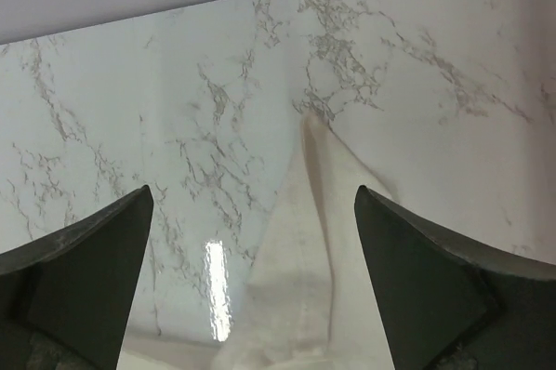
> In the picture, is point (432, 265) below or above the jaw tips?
below
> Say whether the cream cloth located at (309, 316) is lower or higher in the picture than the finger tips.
lower
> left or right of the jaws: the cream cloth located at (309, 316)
right
